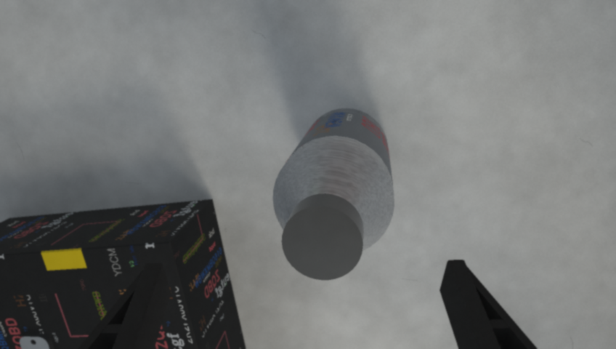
<question>Tell me the gap between the fingertips and pixel (611, 178).
1: 47.6 cm
2: 23.7 cm
3: 11.8 cm</question>
<answer>2</answer>
<question>Left or right: which way must the jaws travel to line up with the bottle?
1: right
2: left</question>
<answer>1</answer>
<question>How far do I shift left or right to line up with the box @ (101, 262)?
1: 12.2 cm left
2: 12.2 cm right</question>
<answer>1</answer>
